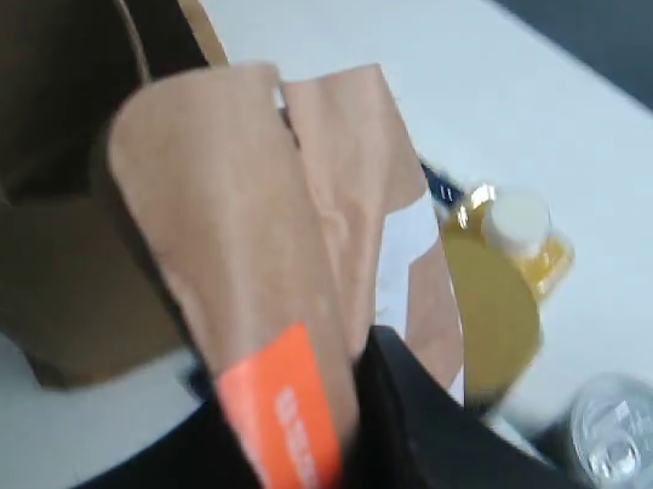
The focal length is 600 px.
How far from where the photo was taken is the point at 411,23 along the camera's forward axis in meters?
0.70

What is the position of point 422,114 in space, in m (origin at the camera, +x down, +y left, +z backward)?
(-0.139, -0.102, -0.635)

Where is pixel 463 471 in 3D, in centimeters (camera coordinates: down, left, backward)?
(2.5, -1.5, -6.6)

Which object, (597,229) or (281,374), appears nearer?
(281,374)

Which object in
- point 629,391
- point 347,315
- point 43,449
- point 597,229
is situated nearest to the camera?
point 347,315

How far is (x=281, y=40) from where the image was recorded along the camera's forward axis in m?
0.69

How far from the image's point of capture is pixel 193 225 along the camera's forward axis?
76 mm

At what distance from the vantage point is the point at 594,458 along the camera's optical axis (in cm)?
36.2

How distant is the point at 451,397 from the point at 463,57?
2.115ft

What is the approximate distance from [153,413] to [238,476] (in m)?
0.47

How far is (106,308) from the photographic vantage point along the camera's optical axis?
1.273ft

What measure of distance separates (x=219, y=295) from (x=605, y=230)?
565 millimetres

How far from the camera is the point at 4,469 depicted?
17.96 inches

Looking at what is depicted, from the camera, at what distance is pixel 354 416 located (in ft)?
0.32

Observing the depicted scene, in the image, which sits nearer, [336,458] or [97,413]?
[336,458]

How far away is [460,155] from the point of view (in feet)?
2.00

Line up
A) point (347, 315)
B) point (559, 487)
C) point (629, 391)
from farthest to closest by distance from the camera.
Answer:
point (629, 391) > point (347, 315) > point (559, 487)

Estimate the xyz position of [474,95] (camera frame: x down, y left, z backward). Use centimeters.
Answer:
(-16.2, -16.0, -64.7)

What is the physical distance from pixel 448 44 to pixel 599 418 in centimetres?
45.9

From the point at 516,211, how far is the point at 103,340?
301 millimetres

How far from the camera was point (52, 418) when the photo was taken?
47.7 centimetres

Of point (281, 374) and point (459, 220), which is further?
point (459, 220)

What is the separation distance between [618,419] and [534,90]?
394 mm
